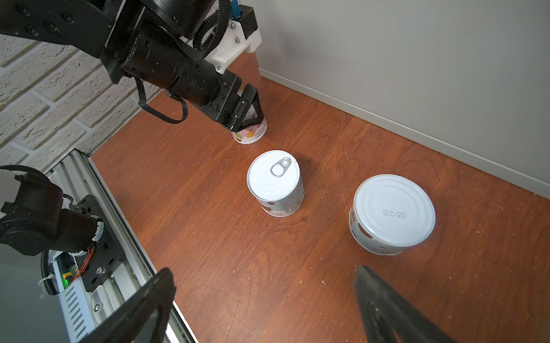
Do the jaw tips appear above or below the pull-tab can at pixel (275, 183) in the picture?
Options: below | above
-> below
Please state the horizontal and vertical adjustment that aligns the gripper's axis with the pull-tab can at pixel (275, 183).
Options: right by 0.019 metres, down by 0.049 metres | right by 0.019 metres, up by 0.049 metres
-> right by 0.019 metres, down by 0.049 metres
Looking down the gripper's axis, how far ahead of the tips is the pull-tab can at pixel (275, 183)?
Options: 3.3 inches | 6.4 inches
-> 6.4 inches
